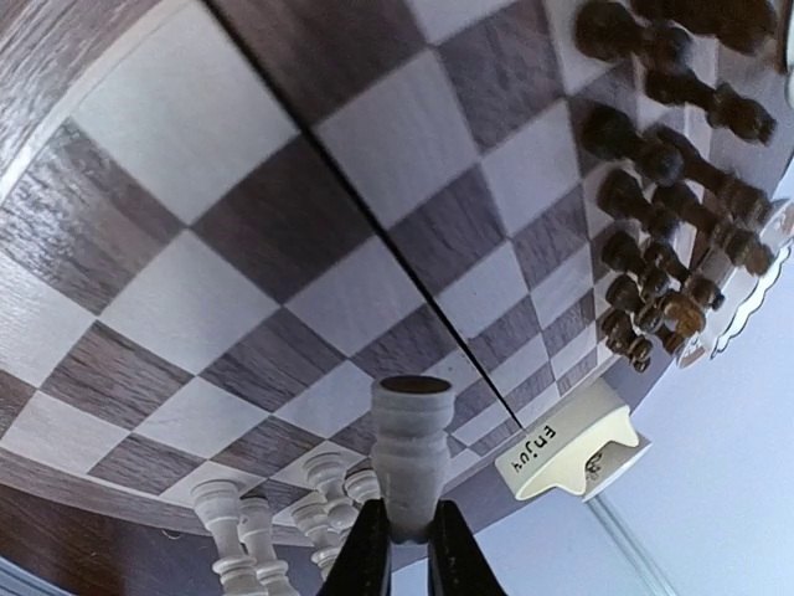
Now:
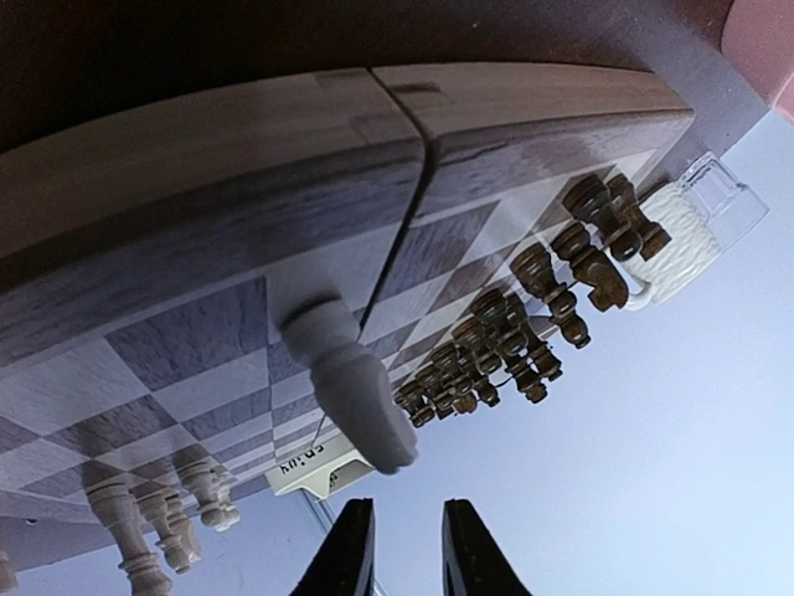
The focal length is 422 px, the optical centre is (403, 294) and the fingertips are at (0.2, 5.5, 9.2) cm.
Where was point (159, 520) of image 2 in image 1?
[317, 530]
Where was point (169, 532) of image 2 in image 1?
[327, 541]
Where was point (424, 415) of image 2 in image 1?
[640, 348]
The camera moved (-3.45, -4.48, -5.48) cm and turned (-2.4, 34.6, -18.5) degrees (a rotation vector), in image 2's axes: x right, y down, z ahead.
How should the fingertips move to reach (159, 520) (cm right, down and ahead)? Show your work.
In image 1: (317, 530)
Lens distortion: too large to triangulate
Estimated depth ≈ 16.6 cm
Right of the camera ≈ -12.2 cm
Down from the camera ≈ 11.3 cm
From the fingertips = (right, down, depth) - fingertips = (-12.2, 11.3, 16.6) - (0.2, 5.5, 9.2) = (-12.4, 5.8, 7.4) cm
Between the fingers? no
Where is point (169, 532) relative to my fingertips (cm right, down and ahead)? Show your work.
In image 1: (327, 541)
Lens distortion: too large to triangulate
Estimated depth ≈ 16.7 cm
Right of the camera ≈ -11.8 cm
Down from the camera ≈ 12.0 cm
From the fingertips = (right, down, depth) - fingertips = (-11.8, 12.0, 16.7) - (0.2, 5.5, 9.2) = (-12.0, 6.5, 7.5) cm
Between the fingers? no
